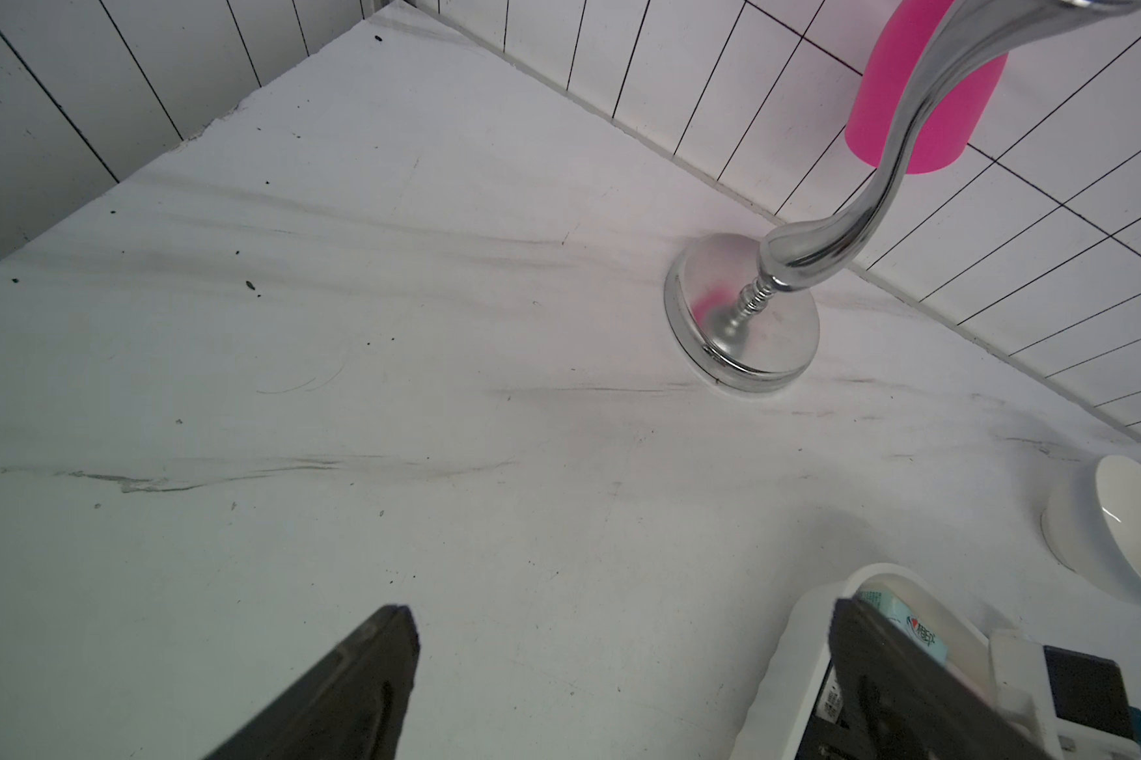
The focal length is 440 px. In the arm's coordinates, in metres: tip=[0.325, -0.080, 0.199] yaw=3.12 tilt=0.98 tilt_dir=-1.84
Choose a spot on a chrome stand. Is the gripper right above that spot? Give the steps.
Chrome stand: at (742, 316)
Going straight down, the gripper lands at: (500, 612)
Offset right in the picture ~ 0.176 m
Offset up in the picture ~ 0.209 m
Picture right, in the arm's axes = (cos(yaw), sin(yaw)) = (cos(3.12), sin(3.12)) = (-1.000, 0.022)
Picture up, in the arm's axes = (-sin(yaw), cos(yaw)) = (-0.022, -1.000)
Move = offset right * picture right + offset up * picture up = 0.176 * (-1.000, 0.022) + 0.209 * (-0.022, -1.000) = (-0.181, -0.205) m
New position = tip + move = (0.325, -0.080) + (-0.181, -0.205) = (0.144, -0.285) m
Distance to move = sqrt((-0.181)**2 + (-0.205)**2) = 0.273 m
Lined up (within 0.02 m)? 0.273 >= 0.02, so no
